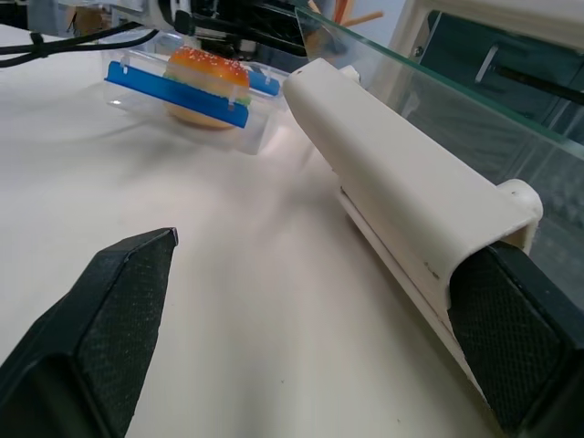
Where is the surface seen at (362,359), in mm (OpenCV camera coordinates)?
(43, 81, 204)

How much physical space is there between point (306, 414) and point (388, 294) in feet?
0.367

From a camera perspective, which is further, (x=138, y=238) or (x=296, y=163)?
(x=296, y=163)

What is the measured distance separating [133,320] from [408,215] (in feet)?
0.216

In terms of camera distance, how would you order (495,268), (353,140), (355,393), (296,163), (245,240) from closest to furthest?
1. (495,268)
2. (353,140)
3. (355,393)
4. (245,240)
5. (296,163)

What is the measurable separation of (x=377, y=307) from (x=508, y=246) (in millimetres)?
177

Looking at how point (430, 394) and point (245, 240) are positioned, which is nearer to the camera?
point (430, 394)

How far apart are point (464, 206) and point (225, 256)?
0.615ft

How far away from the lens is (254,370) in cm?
17.9

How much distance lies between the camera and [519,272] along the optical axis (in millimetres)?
67

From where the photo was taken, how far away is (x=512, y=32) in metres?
0.188

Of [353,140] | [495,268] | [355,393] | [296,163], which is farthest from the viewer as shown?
[296,163]

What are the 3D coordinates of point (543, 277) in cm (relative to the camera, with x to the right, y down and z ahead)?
(4.7, 1.1, 6.6)

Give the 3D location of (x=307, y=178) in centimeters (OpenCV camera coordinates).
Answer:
(2.0, -4.0, 37.3)

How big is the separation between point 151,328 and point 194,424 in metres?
0.097

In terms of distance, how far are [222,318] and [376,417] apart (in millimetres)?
94

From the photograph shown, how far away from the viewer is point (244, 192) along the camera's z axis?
32.2 centimetres

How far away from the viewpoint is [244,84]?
386 millimetres

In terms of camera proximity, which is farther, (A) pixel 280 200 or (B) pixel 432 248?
(A) pixel 280 200

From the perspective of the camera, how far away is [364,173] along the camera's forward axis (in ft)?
0.345

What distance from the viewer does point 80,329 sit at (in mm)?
57

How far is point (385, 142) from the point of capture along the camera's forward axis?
10.3 centimetres

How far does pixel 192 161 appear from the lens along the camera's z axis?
0.340m
